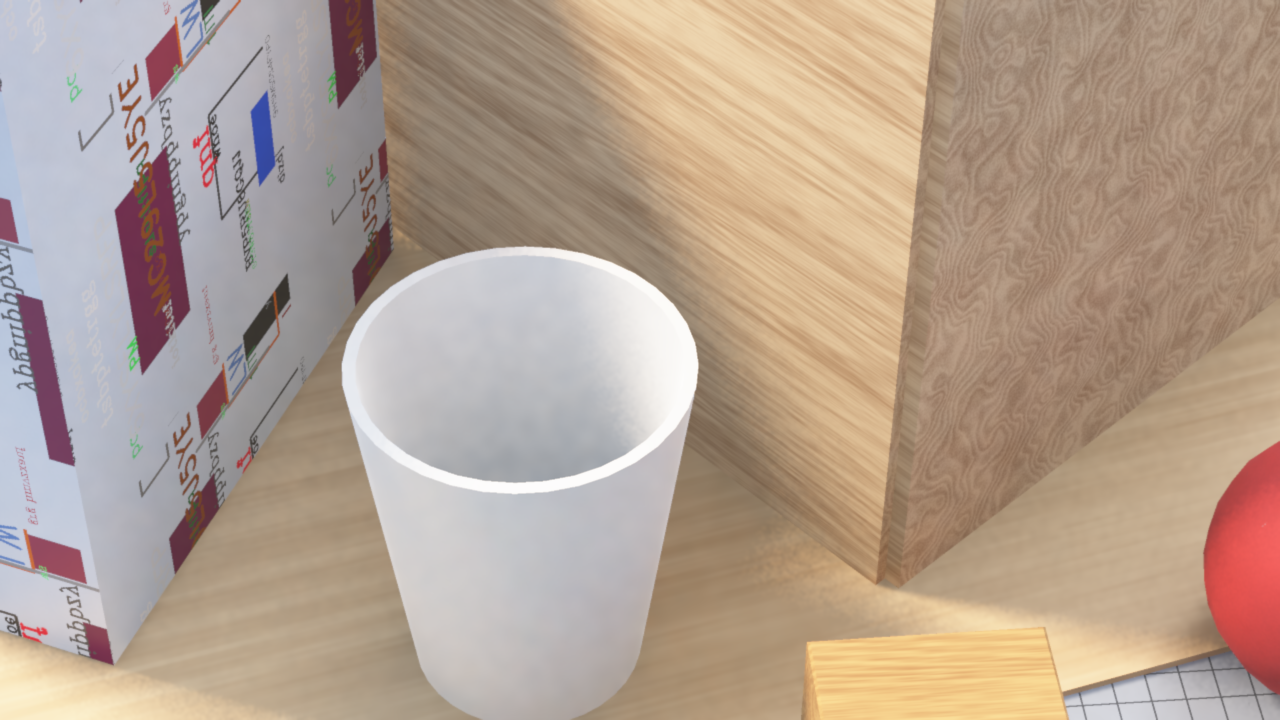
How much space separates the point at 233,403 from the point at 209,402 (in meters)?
0.015

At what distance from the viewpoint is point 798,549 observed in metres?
0.701

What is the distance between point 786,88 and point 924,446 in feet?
0.327

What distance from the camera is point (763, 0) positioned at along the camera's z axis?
1.999ft

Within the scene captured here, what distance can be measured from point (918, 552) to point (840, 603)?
2.4cm

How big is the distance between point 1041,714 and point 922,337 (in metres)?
0.095

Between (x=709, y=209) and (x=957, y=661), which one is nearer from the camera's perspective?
(x=957, y=661)

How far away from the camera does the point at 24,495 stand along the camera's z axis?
0.636m

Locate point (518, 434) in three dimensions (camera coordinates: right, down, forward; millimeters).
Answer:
(-30, 19, 672)

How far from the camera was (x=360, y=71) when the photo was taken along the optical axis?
0.725 metres

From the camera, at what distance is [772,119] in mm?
628

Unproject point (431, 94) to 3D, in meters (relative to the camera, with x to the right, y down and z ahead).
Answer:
(-0.057, -0.073, 0.739)

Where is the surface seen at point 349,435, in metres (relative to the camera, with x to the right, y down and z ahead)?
(-0.078, 0.020, 0.730)

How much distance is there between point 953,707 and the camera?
0.592 metres

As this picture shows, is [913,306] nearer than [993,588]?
Yes

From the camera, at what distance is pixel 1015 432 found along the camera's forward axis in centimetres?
69.3

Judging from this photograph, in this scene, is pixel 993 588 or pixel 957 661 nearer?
pixel 957 661

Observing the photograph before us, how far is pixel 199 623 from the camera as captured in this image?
682 mm

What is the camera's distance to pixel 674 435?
1.973 feet

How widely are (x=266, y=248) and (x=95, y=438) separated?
8.7 centimetres

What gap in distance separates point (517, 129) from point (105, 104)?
0.492 ft
